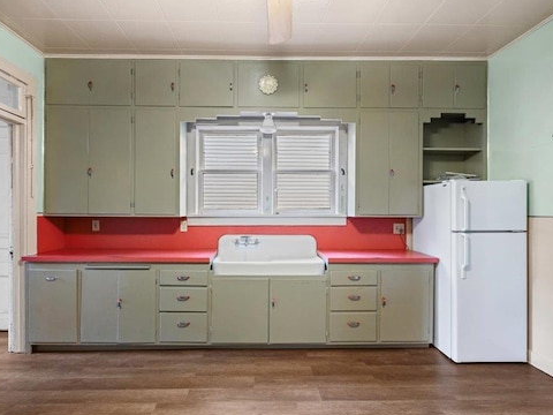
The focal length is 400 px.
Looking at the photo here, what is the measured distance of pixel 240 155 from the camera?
416 centimetres

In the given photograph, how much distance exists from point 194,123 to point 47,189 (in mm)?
1521

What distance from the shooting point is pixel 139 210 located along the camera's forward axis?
12.4 feet

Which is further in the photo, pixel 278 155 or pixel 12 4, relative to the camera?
pixel 278 155

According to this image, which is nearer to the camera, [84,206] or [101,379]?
[101,379]

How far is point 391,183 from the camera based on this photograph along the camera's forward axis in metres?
3.90

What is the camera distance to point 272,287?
3.55 m

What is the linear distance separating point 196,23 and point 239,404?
2.81 meters

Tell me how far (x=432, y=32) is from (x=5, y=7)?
3.34 meters

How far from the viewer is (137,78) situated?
12.2 ft

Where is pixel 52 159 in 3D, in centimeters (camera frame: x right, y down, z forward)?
(-211, -45, 370)

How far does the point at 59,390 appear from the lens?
2.79m

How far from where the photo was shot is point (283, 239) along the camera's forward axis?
4102 millimetres

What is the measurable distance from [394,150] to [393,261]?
1.07m

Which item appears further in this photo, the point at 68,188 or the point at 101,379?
the point at 68,188

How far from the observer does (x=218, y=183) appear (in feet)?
13.6

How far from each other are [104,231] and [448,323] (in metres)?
3.38

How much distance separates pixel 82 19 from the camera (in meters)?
3.04

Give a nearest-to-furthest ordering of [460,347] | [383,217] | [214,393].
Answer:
1. [214,393]
2. [460,347]
3. [383,217]

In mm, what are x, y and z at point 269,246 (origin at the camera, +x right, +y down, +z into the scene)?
(-80, 394, 4098)

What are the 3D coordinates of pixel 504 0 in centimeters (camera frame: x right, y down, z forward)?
(160, -146, 285)

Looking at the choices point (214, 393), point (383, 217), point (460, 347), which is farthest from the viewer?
point (383, 217)

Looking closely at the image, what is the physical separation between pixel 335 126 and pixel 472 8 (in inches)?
62.0
